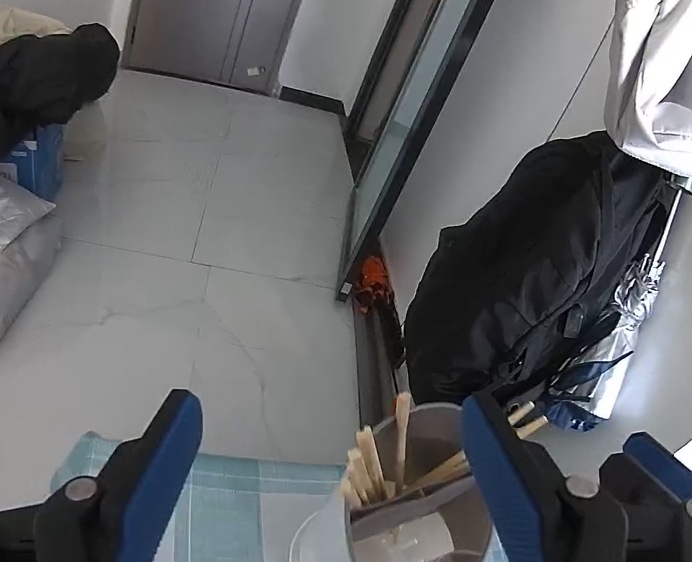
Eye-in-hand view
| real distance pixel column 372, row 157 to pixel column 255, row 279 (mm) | 626 |
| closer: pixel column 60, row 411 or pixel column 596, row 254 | pixel column 596, row 254 |
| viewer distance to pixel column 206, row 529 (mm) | 298 |
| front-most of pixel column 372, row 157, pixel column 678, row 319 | pixel column 678, row 319 |
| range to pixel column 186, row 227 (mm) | 1203 |
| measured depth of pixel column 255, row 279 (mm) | 1147 |
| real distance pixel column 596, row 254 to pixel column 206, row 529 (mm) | 439 |
